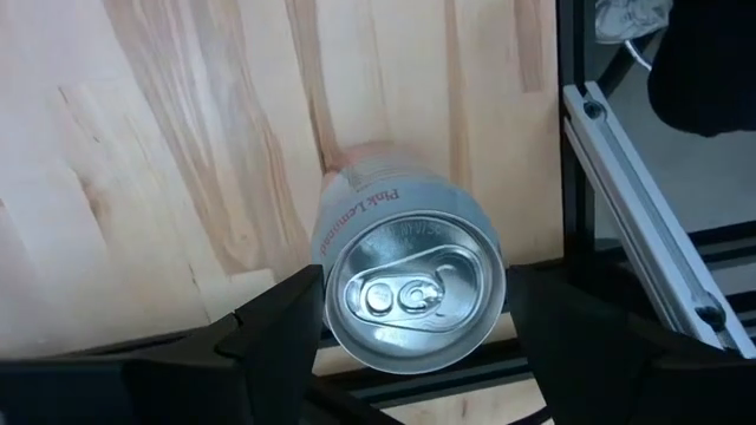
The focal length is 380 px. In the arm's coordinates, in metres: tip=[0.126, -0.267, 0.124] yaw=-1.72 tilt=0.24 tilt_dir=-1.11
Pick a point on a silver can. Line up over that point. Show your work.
Silver can: at (405, 283)
Where the gripper would land: (405, 268)
Error right in the image ≈ 0.001 m
Error up in the image ≈ -0.006 m
Image right, in the arm's axes = (cos(yaw), sin(yaw)) = (cos(-1.72), sin(-1.72)) = (-0.149, -0.989)
Image up, in the arm's axes = (-sin(yaw), cos(yaw)) = (0.989, -0.149)
Move = error right × image right + error up × image up = 0.001 × (-0.149, -0.989) + (-0.006) × (0.989, -0.149) = (-0.006, 0.000) m
Target = tip + move = (0.126, -0.267) + (-0.006, 0.000) = (0.120, -0.267) m
Length of the move = √((-0.006)² + 0.000²) = 0.006 m
Lined up before the move (within 0.02 m)? 0.006 < 0.02, so yes
